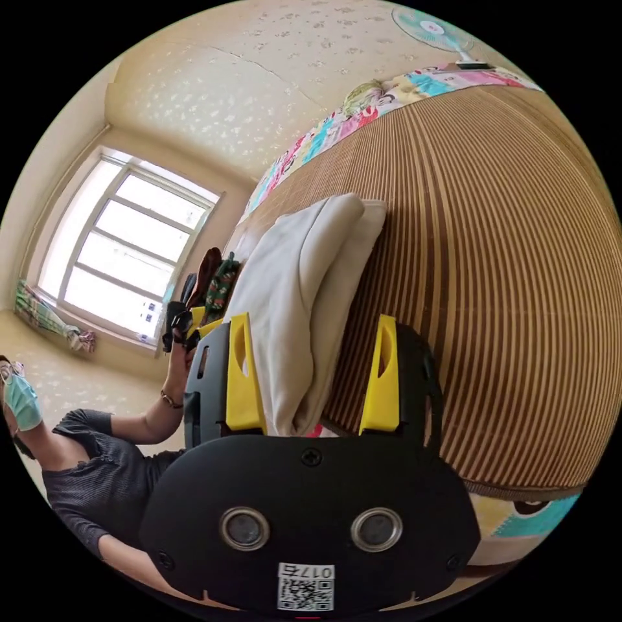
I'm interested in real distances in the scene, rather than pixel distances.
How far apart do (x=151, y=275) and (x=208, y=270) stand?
153.1 cm

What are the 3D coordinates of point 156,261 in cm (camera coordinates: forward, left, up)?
(153.4, 173.1, 62.4)

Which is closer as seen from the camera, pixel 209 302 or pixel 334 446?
pixel 334 446

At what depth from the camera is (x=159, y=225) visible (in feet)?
4.897

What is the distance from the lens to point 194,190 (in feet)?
5.203

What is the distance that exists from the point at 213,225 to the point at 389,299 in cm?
217.8

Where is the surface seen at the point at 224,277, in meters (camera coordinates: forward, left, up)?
(0.745, 0.387, 0.177)

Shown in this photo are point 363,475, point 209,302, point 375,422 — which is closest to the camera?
point 363,475

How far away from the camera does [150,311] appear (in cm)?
152.7

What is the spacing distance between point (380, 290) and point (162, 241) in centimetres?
237.4

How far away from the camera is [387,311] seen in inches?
8.03

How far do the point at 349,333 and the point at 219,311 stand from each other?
2.166ft

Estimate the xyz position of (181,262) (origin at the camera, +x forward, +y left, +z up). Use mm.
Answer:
(1652, 1429, 601)

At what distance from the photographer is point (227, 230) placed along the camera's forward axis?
180.3cm

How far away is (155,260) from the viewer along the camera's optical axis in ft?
5.015

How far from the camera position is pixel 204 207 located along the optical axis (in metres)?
1.760

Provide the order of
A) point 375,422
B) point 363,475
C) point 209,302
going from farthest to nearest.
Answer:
point 209,302
point 375,422
point 363,475

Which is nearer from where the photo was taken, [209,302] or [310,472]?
[310,472]

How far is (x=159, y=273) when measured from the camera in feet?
5.165

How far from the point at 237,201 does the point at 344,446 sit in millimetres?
2424

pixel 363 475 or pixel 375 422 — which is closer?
pixel 363 475

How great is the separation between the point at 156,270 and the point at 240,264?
1599 millimetres

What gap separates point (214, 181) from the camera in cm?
162.0
